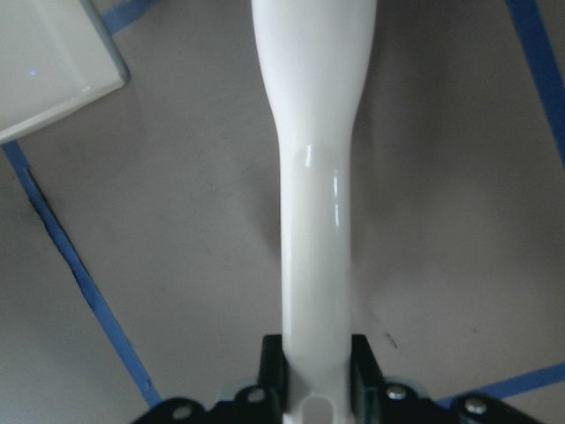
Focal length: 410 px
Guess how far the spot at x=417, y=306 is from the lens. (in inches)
Roughly 7.8 inches.
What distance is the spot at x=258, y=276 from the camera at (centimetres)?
That's 20.6 centimetres.
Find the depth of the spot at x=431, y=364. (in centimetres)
That's 20.5 centimetres.
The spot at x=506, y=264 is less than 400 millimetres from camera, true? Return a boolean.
true
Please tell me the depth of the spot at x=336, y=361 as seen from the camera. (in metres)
Approximately 0.136 metres.
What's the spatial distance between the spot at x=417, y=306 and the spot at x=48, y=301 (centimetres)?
Straight line: 19.9 centimetres.
